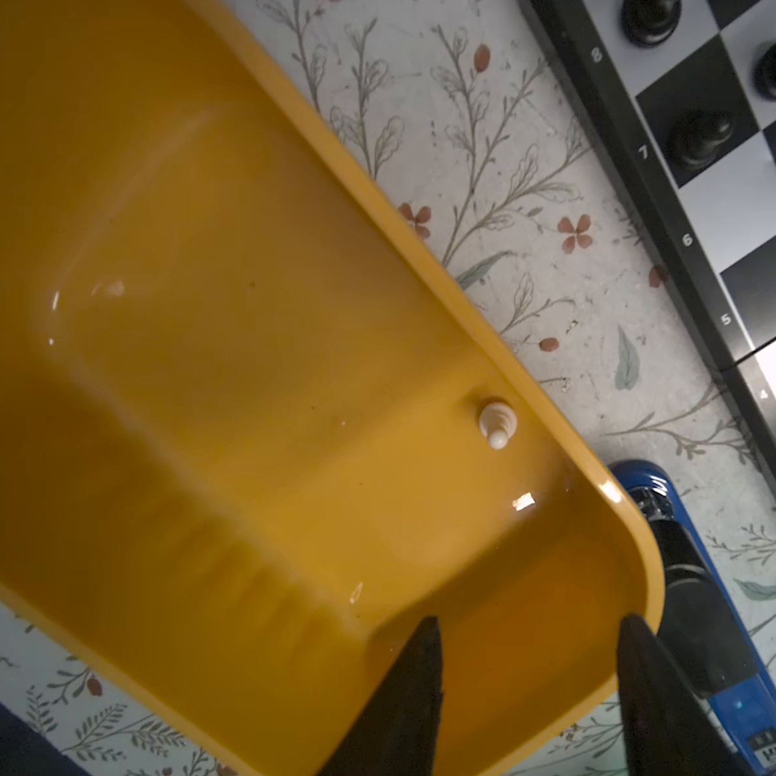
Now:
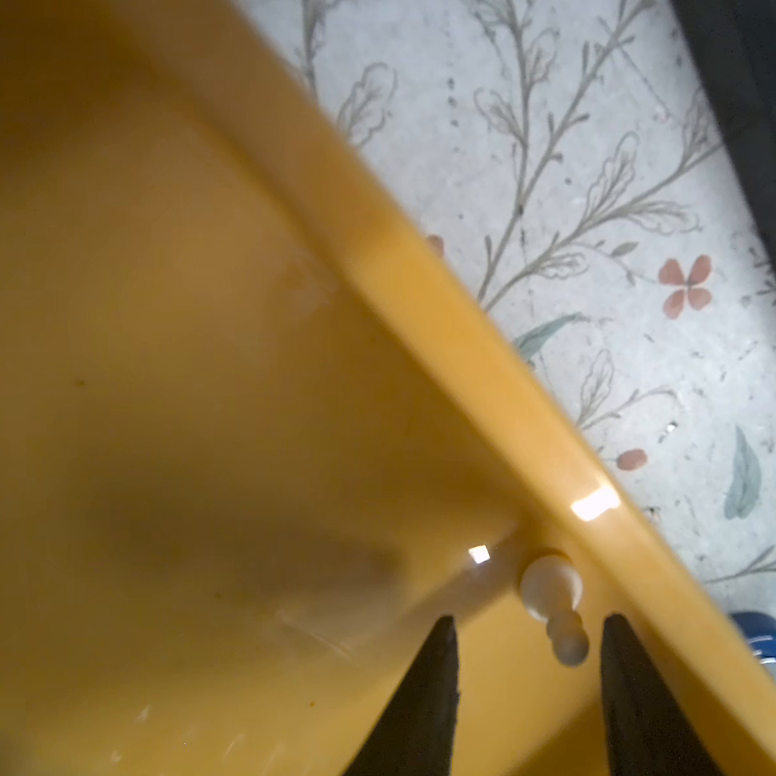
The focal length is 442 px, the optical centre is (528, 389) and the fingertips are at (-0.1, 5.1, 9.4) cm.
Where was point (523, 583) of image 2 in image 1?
[478, 412]
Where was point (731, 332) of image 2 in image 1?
[608, 262]
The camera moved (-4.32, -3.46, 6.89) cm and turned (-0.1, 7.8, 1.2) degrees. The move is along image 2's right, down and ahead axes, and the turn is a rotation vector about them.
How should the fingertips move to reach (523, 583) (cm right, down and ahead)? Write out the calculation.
Match in image 1: (478, 412)
Lens distortion: small
With the camera's turn undone = (478, 412) rotated by (0.1, -7.8, -1.2) degrees = (416, 414)
Parallax in y = 414 - 583 = -169 px
Pixels from centre = 414 - 389 = 25 px
Depth = (focal length * move down - pixels from centre * move ahead) / parallax = (442 * (-3.46) - 25 * 6.89) / (-169) = (-1529.32 - 172.25) / (-169) = -1701.57 / (-169) = 10.1 cm
Right of the camera: about -0.1 cm
Down from the camera: about 4.2 cm
From the fingertips = (right, down, depth) - fingertips = (-0.1, 4.2, 10.1) - (-0.1, 5.1, 9.4) = (0.0, -0.9, 0.7) cm
If I closed now, would that point be between the fingertips? maybe
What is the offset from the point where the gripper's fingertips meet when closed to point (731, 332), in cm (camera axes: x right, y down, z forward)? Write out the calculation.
Match in image 1: (608, 262)
Lens distortion: small
With the camera's turn undone = (608, 262) rotated by (0.1, -7.8, -1.2) degrees = (544, 262)
Parallax in x = 544 - 731 = -187 px
Pixels from centre = 544 - 528 = 16 px
Depth = (focal length * move right - pixels from centre * move ahead) / parallax = (442 * (-4.32) - 16 * 6.89) / (-187) = (-1909.44 - 110.24) / (-187) = -2019.68 / (-187) = 10.8 cm
Right of the camera = (x - centre x) * depth / focal length = (731 - 528) * 10.8 / 442 = 5.0 cm
Down from the camera = (y - centre y) * depth / focal length = (332 - 389) * 10.8 / 442 = -1.4 cm
From the fingertips = (right, down, depth) - fingertips = (5.0, -1.4, 10.8) - (-0.1, 5.1, 9.4) = (5.1, -6.5, 1.4) cm
If I closed now, would that point be between the fingertips? no
